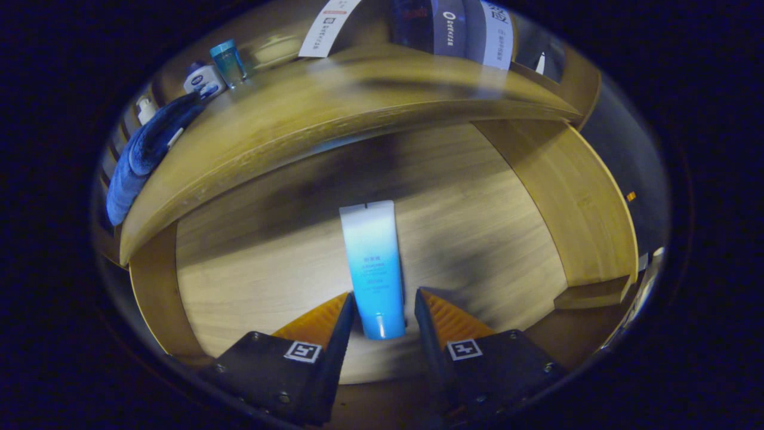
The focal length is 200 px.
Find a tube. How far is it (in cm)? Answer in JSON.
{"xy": [375, 297], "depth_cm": 13.8}
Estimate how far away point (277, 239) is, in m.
0.174
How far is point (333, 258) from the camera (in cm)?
16.7
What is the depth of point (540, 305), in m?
0.143
